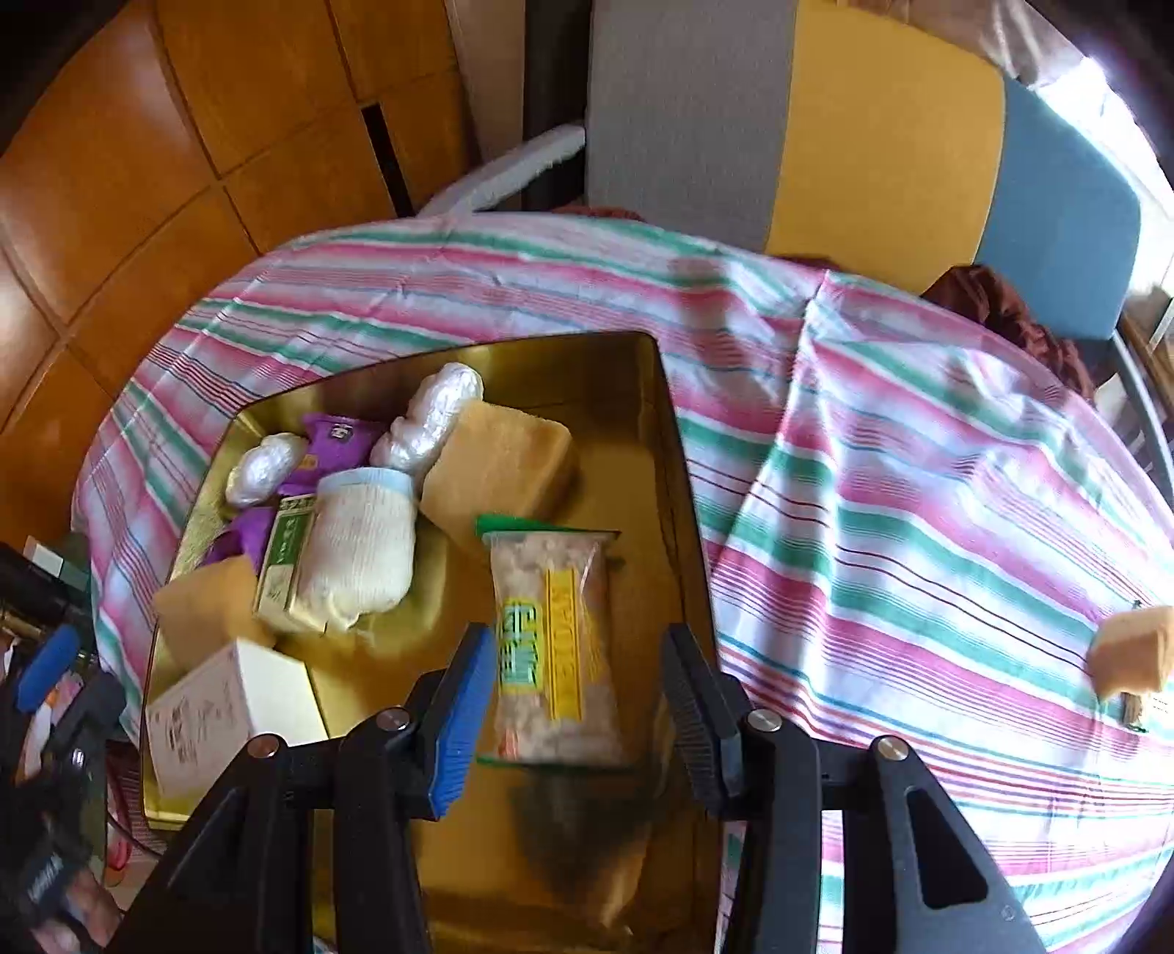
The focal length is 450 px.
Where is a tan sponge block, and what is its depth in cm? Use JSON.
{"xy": [507, 461], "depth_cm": 20.6}
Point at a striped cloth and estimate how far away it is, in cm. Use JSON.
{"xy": [923, 525], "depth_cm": 19.6}
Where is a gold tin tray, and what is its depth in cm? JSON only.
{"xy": [637, 886], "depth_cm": 13.9}
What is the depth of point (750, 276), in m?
0.293
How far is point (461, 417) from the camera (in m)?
0.216
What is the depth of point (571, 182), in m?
0.748
